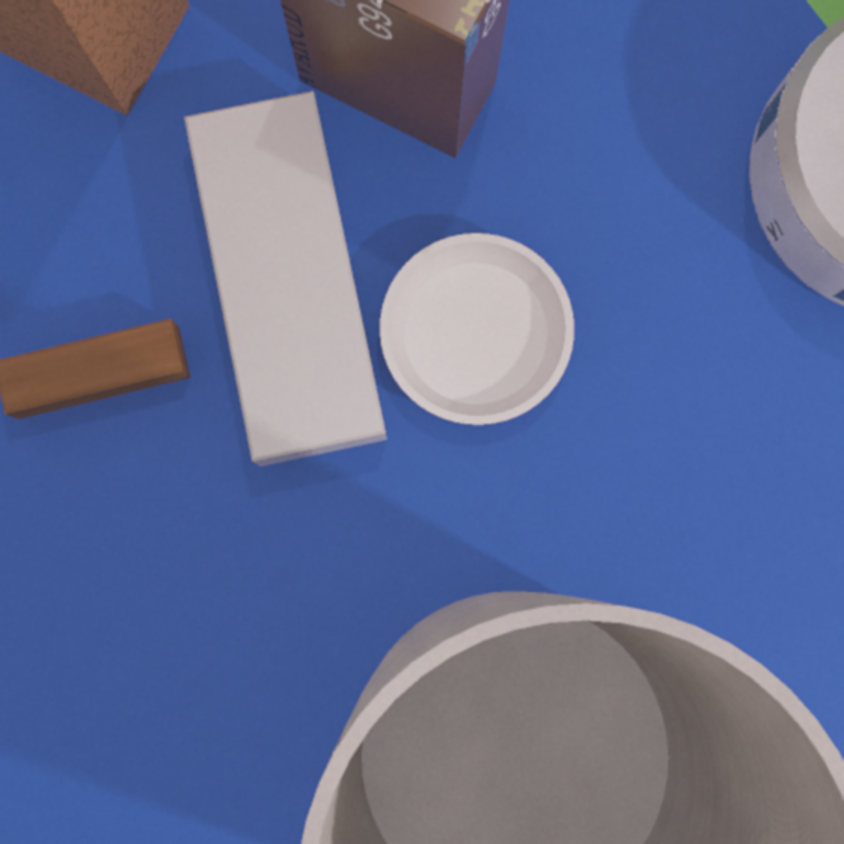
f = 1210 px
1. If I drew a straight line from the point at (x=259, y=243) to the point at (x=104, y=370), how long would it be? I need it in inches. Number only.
2.2
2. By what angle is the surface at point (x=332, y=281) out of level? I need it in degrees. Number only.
0
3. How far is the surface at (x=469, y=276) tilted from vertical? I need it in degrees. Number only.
90
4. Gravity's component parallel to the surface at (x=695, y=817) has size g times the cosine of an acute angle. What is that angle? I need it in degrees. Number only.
1
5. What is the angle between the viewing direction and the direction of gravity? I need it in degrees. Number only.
7
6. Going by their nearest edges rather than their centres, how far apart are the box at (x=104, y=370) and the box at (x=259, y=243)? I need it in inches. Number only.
0.6
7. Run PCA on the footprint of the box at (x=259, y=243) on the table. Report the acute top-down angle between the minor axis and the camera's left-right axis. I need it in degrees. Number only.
14
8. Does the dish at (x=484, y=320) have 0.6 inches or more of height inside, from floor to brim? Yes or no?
No.
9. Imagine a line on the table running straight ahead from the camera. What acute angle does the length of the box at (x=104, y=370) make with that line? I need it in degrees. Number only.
74
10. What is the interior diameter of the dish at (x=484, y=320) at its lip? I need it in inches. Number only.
2.0
